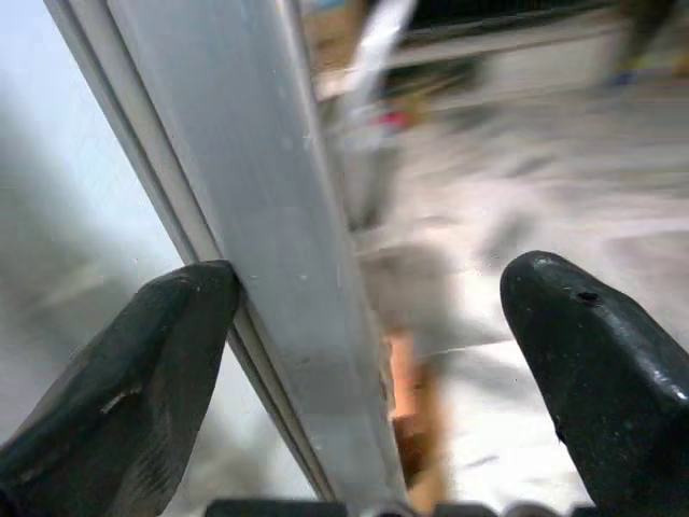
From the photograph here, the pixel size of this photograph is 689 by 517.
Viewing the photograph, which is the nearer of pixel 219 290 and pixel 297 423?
pixel 219 290

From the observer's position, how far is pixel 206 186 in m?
0.086

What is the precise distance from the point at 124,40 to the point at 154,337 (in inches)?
2.06

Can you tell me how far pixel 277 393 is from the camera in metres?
0.128

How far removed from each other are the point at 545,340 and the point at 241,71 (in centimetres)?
7.3

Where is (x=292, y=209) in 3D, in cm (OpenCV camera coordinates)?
(-1.1, -0.9, 8.8)

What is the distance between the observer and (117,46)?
0.267ft

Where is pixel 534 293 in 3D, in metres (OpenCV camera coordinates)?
(0.038, 0.008, 0.090)

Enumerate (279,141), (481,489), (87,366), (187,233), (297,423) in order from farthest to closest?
(481,489), (297,423), (187,233), (279,141), (87,366)

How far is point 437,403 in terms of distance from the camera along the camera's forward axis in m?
0.931

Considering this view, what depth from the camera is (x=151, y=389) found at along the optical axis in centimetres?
6.2

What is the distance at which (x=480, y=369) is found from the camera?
96.9 cm

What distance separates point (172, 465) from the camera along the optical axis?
70mm

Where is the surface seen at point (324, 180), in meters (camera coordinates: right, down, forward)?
(-0.004, -0.015, 0.087)

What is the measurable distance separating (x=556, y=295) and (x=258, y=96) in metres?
0.064

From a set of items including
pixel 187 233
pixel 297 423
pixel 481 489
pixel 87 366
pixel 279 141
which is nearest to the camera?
pixel 87 366

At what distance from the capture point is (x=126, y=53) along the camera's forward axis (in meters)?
0.082

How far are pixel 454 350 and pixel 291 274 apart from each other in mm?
982

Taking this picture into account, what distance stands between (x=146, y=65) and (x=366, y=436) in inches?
4.73

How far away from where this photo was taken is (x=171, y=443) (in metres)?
0.069

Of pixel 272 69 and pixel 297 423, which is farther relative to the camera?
pixel 297 423

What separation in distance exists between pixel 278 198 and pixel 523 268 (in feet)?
0.176
